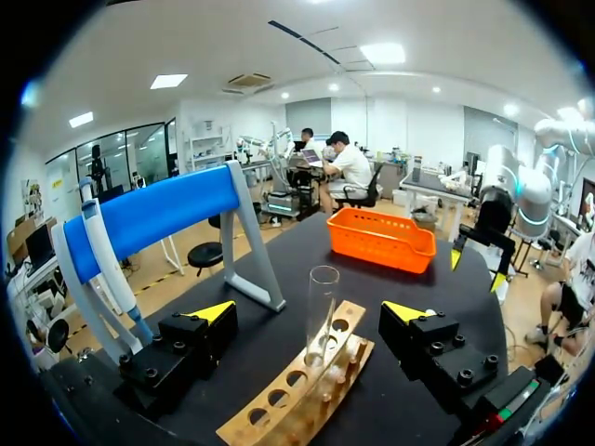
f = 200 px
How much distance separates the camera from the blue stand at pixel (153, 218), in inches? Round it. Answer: about 7 inches
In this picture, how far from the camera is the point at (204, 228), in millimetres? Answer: about 2638 millimetres
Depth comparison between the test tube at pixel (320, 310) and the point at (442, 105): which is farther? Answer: the point at (442, 105)
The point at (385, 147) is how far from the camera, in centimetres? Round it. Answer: about 432 centimetres
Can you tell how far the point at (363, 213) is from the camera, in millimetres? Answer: about 598 millimetres
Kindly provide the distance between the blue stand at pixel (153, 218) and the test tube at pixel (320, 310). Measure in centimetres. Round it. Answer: about 21 centimetres
